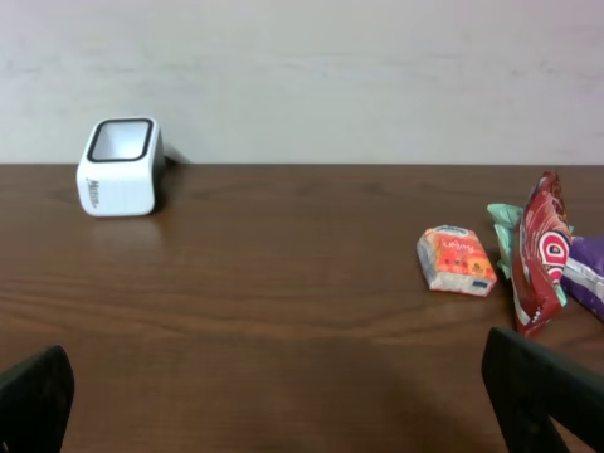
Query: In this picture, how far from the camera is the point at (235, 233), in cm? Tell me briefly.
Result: Somewhere near 44.9 cm.
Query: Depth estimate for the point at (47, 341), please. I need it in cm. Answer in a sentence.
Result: It's roughly 30.6 cm from the lens.
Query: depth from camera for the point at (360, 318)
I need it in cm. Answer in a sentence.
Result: The point at (360, 318) sits about 34.1 cm away.
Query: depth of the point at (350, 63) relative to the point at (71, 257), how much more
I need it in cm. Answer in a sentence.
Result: I'd say 14.0 cm.
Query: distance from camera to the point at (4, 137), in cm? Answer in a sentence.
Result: The depth is 58.9 cm.
